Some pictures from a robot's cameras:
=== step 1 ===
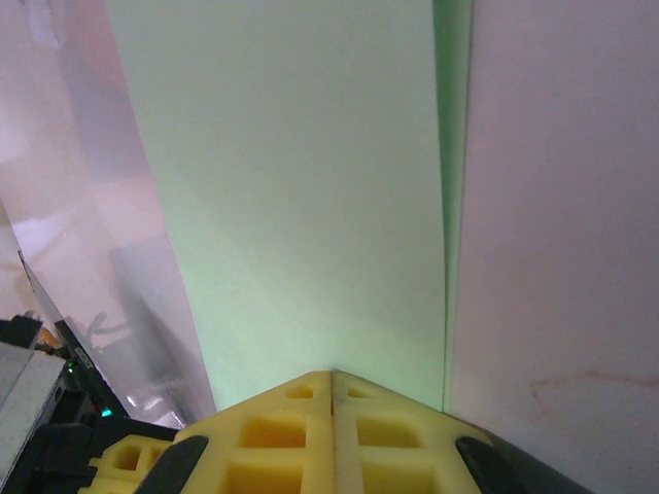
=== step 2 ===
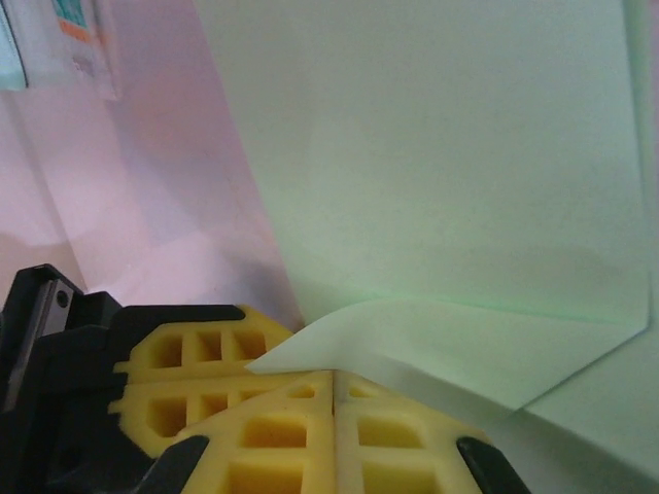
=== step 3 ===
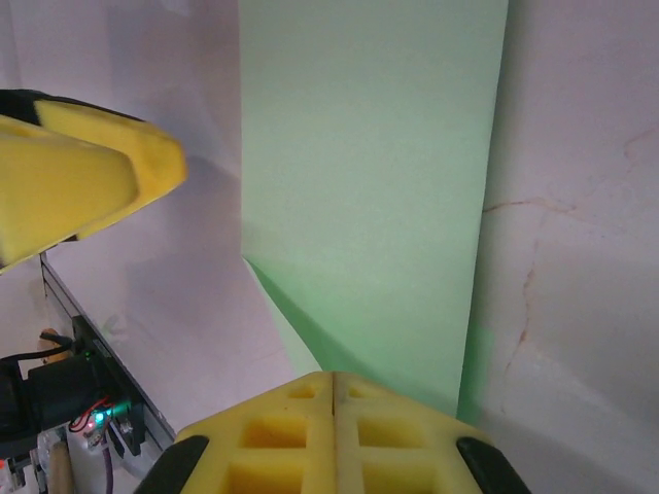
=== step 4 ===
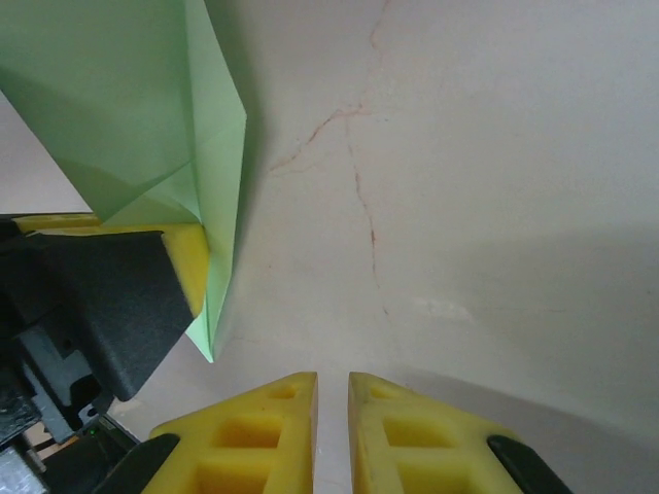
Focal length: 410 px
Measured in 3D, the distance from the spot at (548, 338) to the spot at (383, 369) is 5.3 cm.
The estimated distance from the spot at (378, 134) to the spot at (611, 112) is 5.0 cm.
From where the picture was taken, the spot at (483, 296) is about 9.8 cm away.
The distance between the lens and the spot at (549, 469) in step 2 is 8.5 cm.
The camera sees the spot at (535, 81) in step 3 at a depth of 9.3 cm.
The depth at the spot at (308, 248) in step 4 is 13.5 cm.
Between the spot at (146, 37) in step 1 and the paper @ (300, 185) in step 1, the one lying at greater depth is the spot at (146, 37) in step 1.
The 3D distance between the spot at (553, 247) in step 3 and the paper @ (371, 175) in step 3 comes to 5.9 cm.
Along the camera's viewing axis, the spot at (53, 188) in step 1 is 26.3 cm out.
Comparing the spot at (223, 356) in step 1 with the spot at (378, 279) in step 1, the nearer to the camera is the spot at (378, 279) in step 1.
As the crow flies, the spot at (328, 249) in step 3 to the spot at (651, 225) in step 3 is 9.6 cm.
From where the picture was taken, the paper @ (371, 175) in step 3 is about 13.2 cm away.
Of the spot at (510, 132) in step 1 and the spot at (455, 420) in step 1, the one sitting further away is the spot at (455, 420) in step 1.
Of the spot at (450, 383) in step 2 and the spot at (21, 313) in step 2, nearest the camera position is the spot at (450, 383) in step 2.
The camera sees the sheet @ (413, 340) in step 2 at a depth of 9.4 cm.
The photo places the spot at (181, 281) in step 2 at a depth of 24.0 cm.
